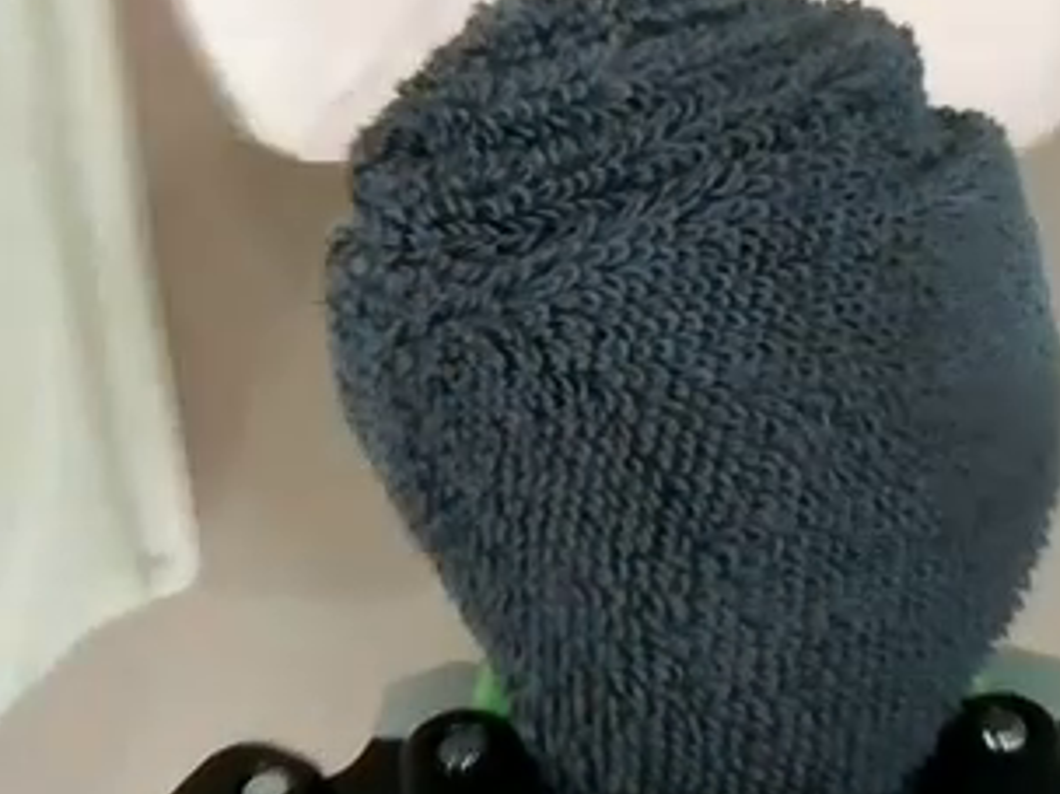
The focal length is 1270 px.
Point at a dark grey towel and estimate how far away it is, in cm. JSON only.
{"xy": [697, 348], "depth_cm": 9.8}
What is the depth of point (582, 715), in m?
0.10
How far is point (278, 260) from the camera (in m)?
0.37
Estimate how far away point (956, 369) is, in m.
0.10
